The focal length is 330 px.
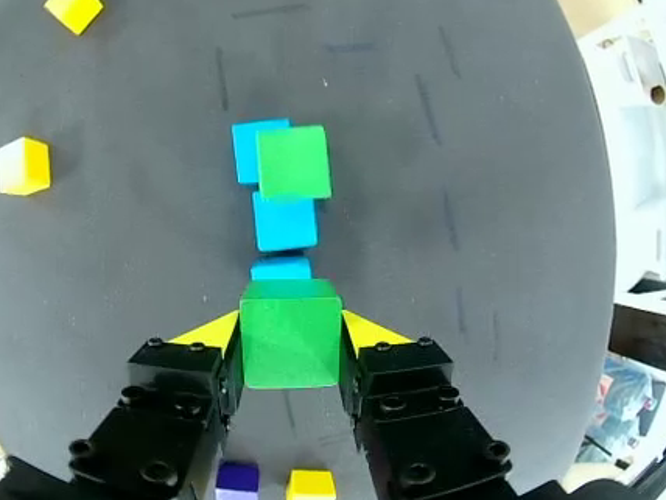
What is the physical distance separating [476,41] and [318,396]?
0.916 ft

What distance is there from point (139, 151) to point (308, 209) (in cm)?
11.3

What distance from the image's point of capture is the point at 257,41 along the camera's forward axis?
0.173m

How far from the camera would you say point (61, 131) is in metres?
0.157

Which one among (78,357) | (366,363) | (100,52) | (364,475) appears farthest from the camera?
(364,475)

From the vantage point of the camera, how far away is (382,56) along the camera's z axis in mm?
187

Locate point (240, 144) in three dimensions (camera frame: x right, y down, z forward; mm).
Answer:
(-46, -52, 153)

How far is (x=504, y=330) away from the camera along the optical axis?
224 mm

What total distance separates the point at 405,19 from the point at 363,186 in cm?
12.6

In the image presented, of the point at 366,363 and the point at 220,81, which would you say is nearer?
the point at 366,363

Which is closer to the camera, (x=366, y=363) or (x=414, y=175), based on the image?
(x=366, y=363)

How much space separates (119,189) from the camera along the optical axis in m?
0.171

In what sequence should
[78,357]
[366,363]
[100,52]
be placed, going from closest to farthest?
1. [366,363]
2. [100,52]
3. [78,357]

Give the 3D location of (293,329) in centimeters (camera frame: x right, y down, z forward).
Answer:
(-1.1, 2.4, 9.6)

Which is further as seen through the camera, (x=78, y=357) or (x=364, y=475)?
(x=364, y=475)

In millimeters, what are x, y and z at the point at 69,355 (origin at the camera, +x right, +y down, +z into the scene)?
(-188, 89, 176)

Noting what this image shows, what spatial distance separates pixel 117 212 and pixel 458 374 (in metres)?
0.259

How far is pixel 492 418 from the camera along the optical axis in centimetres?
23.6

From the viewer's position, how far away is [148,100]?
0.547ft

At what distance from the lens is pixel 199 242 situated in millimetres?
183

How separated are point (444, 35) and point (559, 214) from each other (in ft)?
0.548

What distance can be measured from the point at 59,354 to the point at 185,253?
141 mm

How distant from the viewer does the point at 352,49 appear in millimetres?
183
